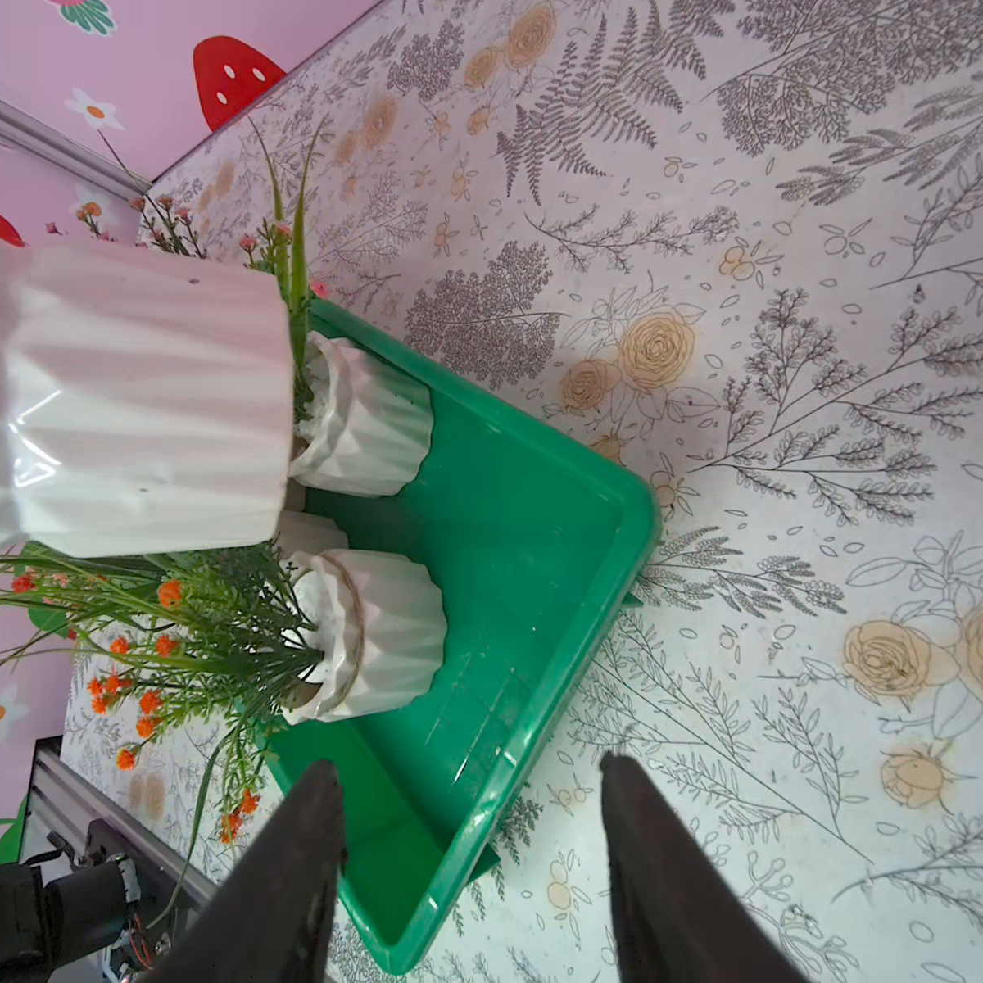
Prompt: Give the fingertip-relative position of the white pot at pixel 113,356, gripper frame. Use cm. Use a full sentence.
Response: My fingers reach the white pot at pixel 113,356 once I move 9.4 cm to the left, 5.1 cm up and 8.0 cm forward.

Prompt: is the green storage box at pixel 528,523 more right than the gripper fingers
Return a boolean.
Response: True

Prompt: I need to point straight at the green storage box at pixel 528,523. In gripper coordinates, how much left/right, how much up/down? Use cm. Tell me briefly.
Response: Go 3.3 cm to the right and 7.4 cm down.

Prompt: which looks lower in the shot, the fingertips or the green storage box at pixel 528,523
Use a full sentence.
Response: In the shot, the fingertips appear lower than the green storage box at pixel 528,523.

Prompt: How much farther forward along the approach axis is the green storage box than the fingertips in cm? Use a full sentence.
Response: The remaining forward travel before the fingers are even with the green storage box is 21.2 cm.

